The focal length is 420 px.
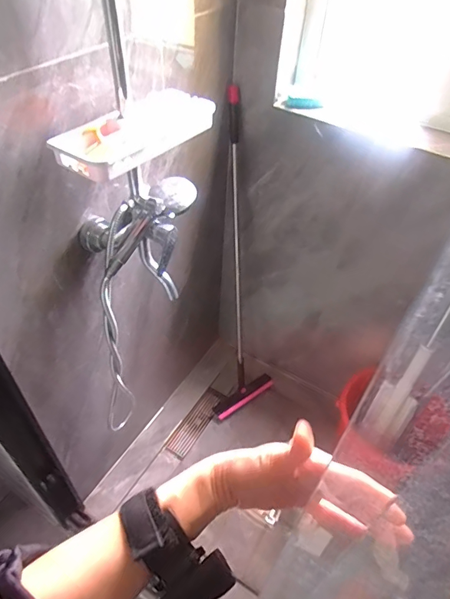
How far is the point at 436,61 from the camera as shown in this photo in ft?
3.509

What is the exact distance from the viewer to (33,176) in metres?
0.684

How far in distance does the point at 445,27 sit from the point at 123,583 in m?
1.293

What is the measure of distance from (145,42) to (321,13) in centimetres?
48.7

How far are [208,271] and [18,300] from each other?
69.9cm

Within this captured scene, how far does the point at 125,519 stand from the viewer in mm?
321

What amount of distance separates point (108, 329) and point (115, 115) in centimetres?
42.8

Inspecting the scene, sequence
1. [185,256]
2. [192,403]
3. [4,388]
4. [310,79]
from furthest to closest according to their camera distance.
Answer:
[192,403], [185,256], [310,79], [4,388]

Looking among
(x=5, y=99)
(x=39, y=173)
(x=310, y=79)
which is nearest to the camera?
(x=5, y=99)

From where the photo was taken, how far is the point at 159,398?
144.3cm

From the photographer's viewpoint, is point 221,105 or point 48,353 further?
point 221,105

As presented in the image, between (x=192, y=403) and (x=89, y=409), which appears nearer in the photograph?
(x=89, y=409)

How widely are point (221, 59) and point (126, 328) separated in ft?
2.248

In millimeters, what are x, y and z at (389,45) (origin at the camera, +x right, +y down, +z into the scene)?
(413, -639, 1063)

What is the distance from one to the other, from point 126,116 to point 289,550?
1.115 meters

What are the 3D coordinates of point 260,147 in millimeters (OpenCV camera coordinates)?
(93, -405, 1129)

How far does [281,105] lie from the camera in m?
1.044

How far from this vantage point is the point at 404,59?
107.8 centimetres

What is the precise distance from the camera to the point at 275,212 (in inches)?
47.70

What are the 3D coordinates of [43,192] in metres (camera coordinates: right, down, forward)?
(-0.304, -0.180, 0.709)

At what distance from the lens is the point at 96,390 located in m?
1.078

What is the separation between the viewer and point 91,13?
2.116ft
